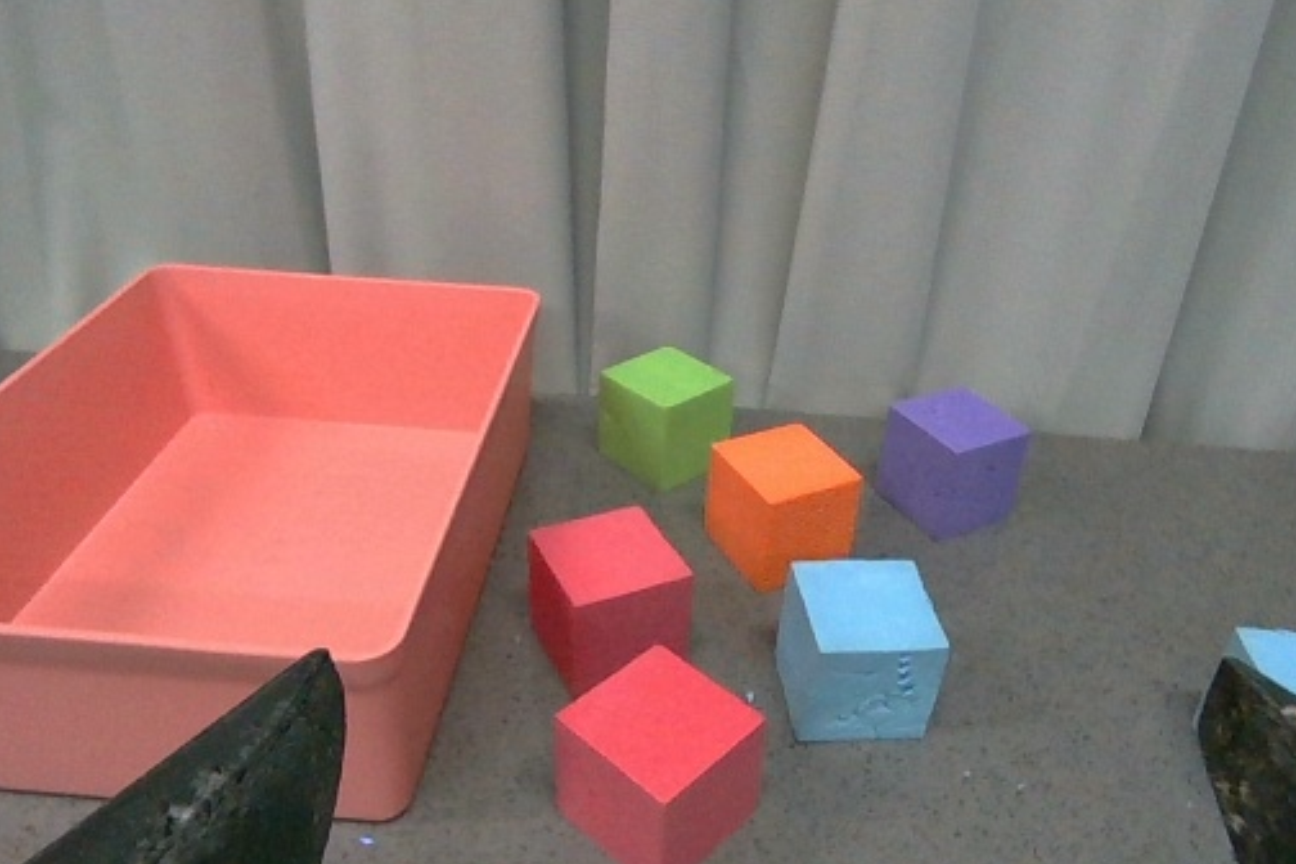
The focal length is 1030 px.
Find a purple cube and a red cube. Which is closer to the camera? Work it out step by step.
Purple cube: at (955, 451), depth ≈ 56.9 cm
Red cube: at (657, 747), depth ≈ 38.1 cm
Comparison: 38.1 < 56.9
Closer to the camera: red cube
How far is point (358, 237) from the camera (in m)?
0.685
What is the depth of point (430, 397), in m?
0.661
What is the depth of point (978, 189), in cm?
64.2
